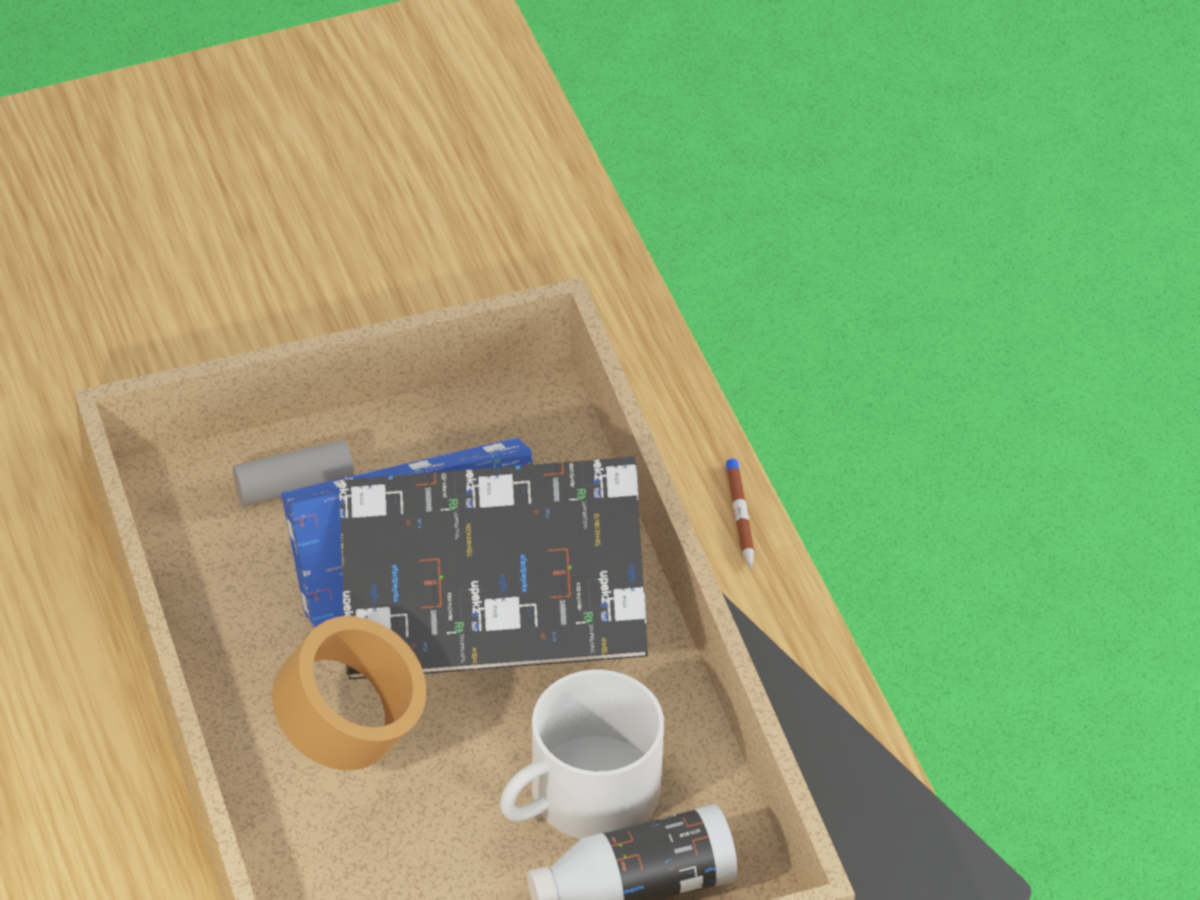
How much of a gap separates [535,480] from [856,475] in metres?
1.41

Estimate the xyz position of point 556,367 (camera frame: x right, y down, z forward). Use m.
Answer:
(-0.034, -0.064, 3.035)

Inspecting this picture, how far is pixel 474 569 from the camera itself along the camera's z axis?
9.147ft

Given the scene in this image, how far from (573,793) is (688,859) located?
0.10m

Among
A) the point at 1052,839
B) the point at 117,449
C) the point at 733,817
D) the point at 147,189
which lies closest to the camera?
the point at 733,817

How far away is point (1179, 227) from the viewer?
442.6 centimetres

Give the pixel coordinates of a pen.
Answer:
(740, 510)

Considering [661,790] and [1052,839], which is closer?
[661,790]

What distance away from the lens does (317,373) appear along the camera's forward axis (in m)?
2.97

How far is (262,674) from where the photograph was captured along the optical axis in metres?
2.83

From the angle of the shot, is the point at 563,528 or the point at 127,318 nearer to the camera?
the point at 563,528

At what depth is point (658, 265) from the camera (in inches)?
172.13

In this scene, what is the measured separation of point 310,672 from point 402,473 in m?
0.21

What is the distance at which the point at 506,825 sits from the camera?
9.021ft

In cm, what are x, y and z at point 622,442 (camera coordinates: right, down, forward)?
(1.7, -0.6, 293.7)

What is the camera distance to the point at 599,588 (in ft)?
9.11

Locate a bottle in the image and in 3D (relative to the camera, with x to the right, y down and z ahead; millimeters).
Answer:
(643,861), at (30, 282, 2669)

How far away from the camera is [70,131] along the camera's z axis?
320.1 cm

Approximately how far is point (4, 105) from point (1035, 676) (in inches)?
52.27
